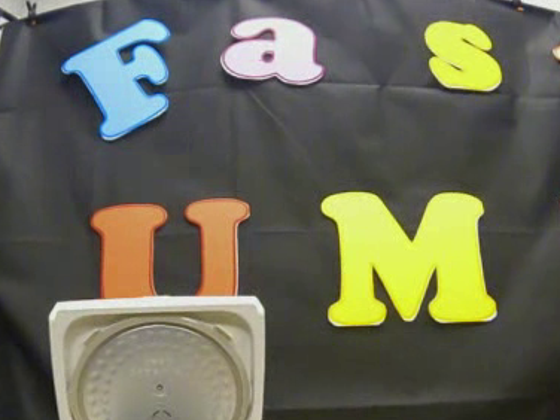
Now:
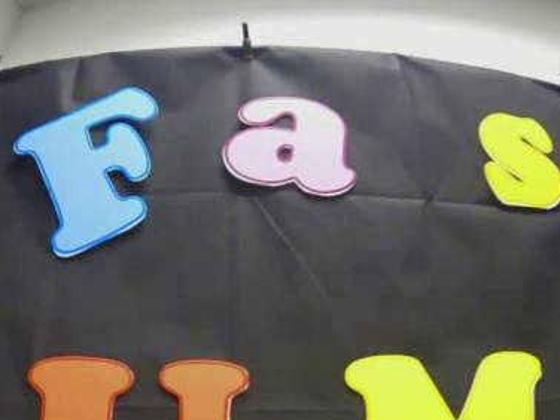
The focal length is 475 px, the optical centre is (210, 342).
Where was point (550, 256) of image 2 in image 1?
[490, 126]
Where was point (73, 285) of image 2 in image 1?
[118, 158]
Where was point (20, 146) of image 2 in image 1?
[66, 68]
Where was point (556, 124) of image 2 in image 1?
[498, 29]
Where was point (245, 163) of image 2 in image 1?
[237, 65]
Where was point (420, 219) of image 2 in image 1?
[376, 99]
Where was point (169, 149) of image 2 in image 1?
[180, 60]
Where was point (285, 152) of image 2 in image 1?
[268, 56]
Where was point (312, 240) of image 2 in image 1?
[293, 116]
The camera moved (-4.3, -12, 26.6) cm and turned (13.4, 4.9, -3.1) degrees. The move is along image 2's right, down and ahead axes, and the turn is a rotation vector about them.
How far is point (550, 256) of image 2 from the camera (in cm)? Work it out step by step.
Match in image 1: (490, 126)
Lens distortion: too large to triangulate
Depth: about 63.9 cm
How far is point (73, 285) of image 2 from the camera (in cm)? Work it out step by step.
Match in image 1: (118, 158)
Lens distortion: too large to triangulate
Depth: about 68.6 cm
